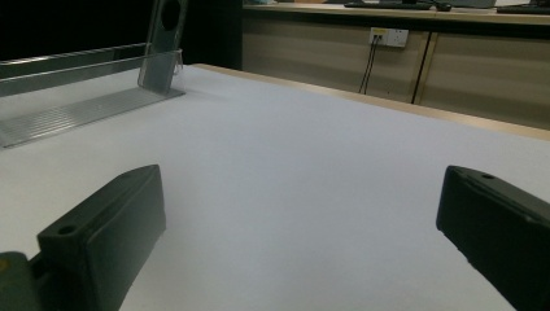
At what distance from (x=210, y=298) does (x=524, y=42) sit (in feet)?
4.964

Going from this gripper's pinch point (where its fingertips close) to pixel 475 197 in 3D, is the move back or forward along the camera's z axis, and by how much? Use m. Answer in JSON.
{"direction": "back", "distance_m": 0.036}

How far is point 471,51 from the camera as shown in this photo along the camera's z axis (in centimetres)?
122.3

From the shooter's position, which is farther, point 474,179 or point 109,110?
point 109,110

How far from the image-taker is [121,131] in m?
0.355

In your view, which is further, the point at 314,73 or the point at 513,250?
the point at 314,73

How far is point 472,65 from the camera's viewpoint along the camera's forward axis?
1243 millimetres

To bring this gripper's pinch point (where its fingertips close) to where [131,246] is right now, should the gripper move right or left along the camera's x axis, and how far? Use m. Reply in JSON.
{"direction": "left", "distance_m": 0.044}

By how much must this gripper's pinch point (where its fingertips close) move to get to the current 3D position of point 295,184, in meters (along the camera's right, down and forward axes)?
(0.010, 0.021, 0.147)

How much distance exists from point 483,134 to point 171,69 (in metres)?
0.446

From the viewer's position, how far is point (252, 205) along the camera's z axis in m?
0.235

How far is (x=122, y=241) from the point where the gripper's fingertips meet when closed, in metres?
0.066

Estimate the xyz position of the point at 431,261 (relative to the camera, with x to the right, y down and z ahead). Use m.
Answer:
(0.103, 0.070, 0.185)

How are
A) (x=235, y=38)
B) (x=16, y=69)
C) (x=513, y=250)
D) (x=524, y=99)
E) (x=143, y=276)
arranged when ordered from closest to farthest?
(x=513, y=250)
(x=143, y=276)
(x=16, y=69)
(x=524, y=99)
(x=235, y=38)

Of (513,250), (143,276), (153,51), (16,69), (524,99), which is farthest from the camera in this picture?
(524,99)

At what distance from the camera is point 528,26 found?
33.07 inches

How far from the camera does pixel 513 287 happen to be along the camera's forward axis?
0.068 m

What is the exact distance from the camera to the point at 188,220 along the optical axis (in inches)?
8.62

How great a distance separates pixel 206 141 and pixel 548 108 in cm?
149.3

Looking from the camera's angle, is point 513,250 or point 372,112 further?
point 372,112

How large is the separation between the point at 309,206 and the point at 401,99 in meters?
1.407

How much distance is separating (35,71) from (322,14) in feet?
3.874

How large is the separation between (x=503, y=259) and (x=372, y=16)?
1.245m

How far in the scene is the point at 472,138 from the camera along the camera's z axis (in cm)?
34.2

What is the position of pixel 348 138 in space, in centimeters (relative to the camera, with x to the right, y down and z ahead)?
(8.9, -2.1, 34.1)

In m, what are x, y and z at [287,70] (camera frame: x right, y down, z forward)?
(0.077, -0.514, 1.713)

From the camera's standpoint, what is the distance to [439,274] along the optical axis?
176 mm
